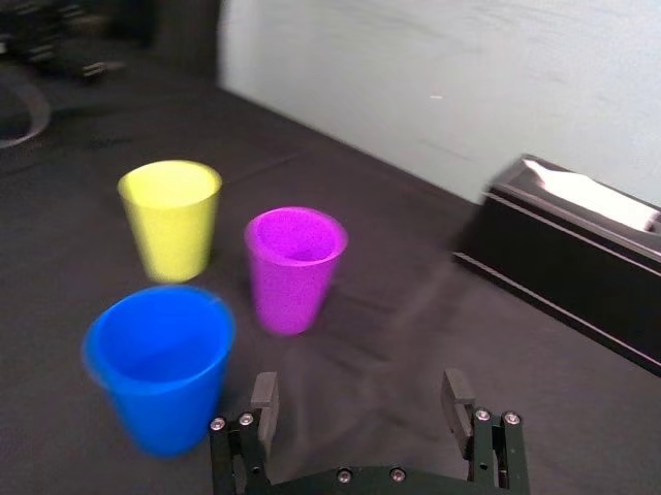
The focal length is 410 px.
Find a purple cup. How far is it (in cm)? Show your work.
Pixel: (296, 244)
Edge pixels: (295, 207), (295, 333)
Apparent size = 333 − 207 = 126 px
Real size ≈ 9.5 cm
Distance = focal length × real size ÷ apparent size = 410 × 9.5 ÷ 126 = 30.9 cm
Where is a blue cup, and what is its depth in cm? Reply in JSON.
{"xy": [157, 348], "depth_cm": 23.4}
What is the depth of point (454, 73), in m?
0.746
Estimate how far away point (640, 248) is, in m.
0.326
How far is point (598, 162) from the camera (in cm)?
66.8
